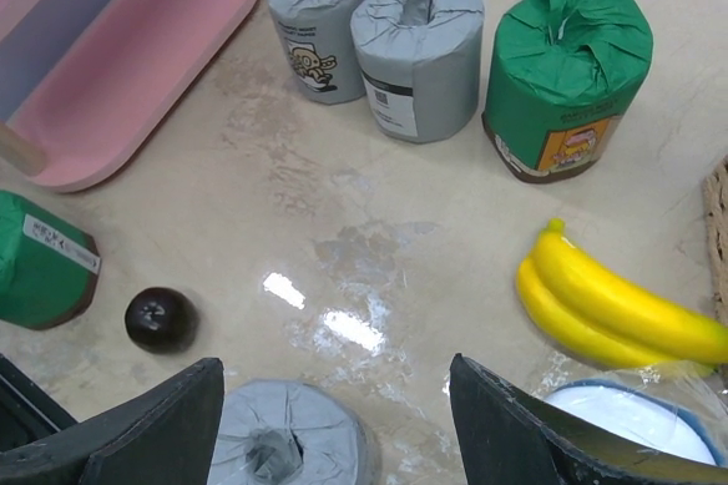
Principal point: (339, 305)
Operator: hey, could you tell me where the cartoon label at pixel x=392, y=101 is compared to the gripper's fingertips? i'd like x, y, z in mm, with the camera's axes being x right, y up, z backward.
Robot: (49, 201, -290)
